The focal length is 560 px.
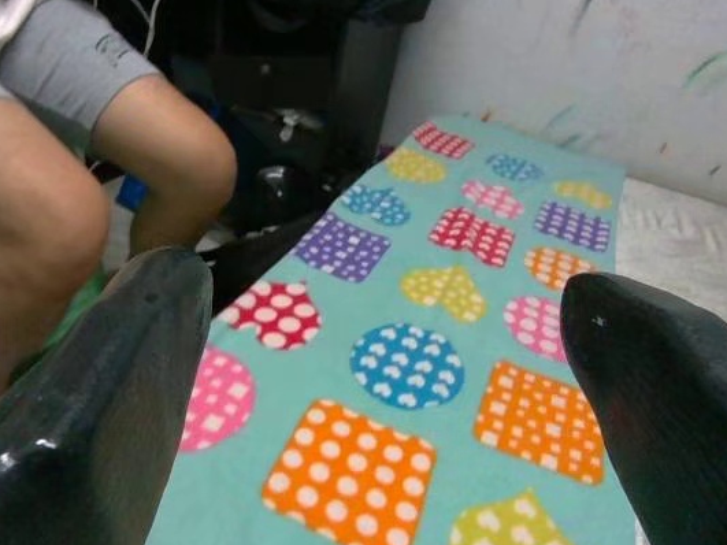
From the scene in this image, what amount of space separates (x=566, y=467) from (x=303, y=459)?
0.890ft

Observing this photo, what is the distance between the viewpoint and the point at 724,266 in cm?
102.5

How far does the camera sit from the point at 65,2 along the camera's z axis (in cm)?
75.9

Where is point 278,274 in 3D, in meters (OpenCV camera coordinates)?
(-0.115, 0.002, 0.749)

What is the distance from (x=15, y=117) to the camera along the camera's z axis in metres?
0.595

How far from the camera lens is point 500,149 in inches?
49.60

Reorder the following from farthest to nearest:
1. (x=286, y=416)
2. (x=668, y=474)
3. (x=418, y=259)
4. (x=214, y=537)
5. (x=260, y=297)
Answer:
(x=418, y=259), (x=260, y=297), (x=286, y=416), (x=214, y=537), (x=668, y=474)

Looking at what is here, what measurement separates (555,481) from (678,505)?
546mm

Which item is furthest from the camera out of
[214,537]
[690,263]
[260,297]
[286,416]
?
[690,263]

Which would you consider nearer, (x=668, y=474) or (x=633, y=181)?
(x=668, y=474)

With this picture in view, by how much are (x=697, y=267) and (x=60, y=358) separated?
113.6 centimetres

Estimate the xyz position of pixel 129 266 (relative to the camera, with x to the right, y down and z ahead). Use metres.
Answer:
(-0.038, -0.001, 0.088)

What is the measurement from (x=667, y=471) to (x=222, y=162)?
752 millimetres

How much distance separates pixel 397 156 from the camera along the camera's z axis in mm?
1114

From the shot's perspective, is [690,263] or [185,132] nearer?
[185,132]

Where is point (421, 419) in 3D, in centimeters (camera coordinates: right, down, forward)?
(6.1, 15.6, 59.6)

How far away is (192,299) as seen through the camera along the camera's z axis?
87 millimetres

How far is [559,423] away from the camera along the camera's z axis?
62.8 centimetres

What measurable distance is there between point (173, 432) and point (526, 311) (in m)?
0.752

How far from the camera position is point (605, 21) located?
1226 mm

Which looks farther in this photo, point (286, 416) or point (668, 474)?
point (286, 416)

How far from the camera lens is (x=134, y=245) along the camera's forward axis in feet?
2.877

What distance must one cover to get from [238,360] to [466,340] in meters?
0.287
